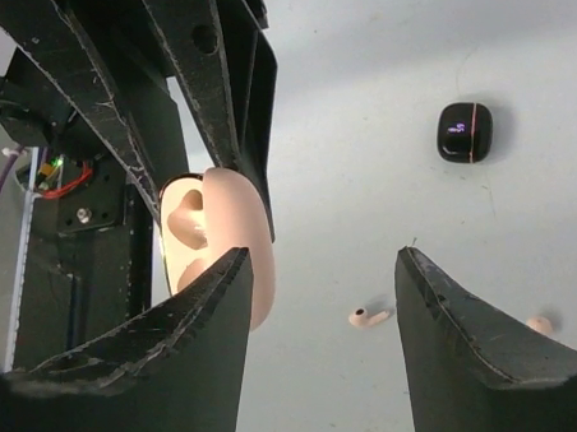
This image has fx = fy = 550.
**Using depth, how far is point x=166, y=400 from point x=534, y=194?
[1] 42.0 centimeters [2] 62.0 centimeters**
1

**How far from point x=472, y=389 is point x=111, y=345?
[1] 9.1 centimeters [2] 5.2 centimeters**
2

**Report the depth value at point x=369, y=93.
[1] 50.7 centimeters [2] 88.0 centimeters**
1

**How far is point x=377, y=171 away from point x=369, y=93?
[1] 8.0 centimeters [2] 12.0 centimeters**
1

**point x=166, y=400 vs point x=377, y=171, which is further away
[1] point x=166, y=400 [2] point x=377, y=171**
2

**How far from the camera would you say point x=472, y=389 is?
[1] 3.7 centimeters [2] 7.3 centimeters**
2

**I'd like to know how much farther point x=123, y=316 is than point x=534, y=194 from where the camera is.
[1] 14.9 centimeters [2] 8.1 centimeters**
2

